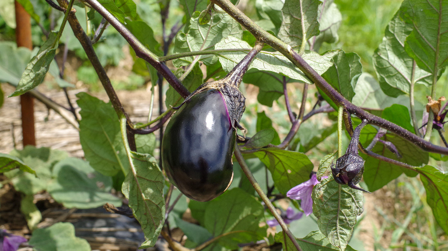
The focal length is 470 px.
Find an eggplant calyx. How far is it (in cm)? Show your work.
Location: (231, 89)
Opposite edges: (230, 122), (256, 43)
Span in pixels = √((256 − 230)² + (122 − 43)²) = 83 px
True span ≈ 7.9 cm
Distance from the camera = focal length × true span / span in pixels = 470 × 7.9 / 83 = 44.7 cm
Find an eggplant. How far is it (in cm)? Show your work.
Location: (206, 136)
Opposite edges: (184, 194), (257, 43)
Span in pixels = √((257 − 184)² + (194 − 43)²) = 168 px
True span ≈ 15.4 cm
Distance from the camera = focal length × true span / span in pixels = 470 × 15.4 / 168 = 43.1 cm
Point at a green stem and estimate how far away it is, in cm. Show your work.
Location: (200, 53)
Opposite edges: (159, 58), (249, 48)
Span in pixels = √((249 − 159)² + (58 − 48)²) = 91 px
True span ≈ 9.5 cm
Distance from the camera = focal length × true span / span in pixels = 470 × 9.5 / 91 = 49.1 cm
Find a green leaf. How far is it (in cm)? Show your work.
Location: (272, 60)
Opposite edges: (218, 54), (330, 66)
Span in pixels = √((330 − 218)² + (66 − 54)²) = 113 px
True span ≈ 12.2 cm
Distance from the camera = focal length × true span / span in pixels = 470 × 12.2 / 113 = 50.7 cm
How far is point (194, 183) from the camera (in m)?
0.432
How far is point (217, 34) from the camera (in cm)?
57.7
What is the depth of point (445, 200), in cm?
61.9
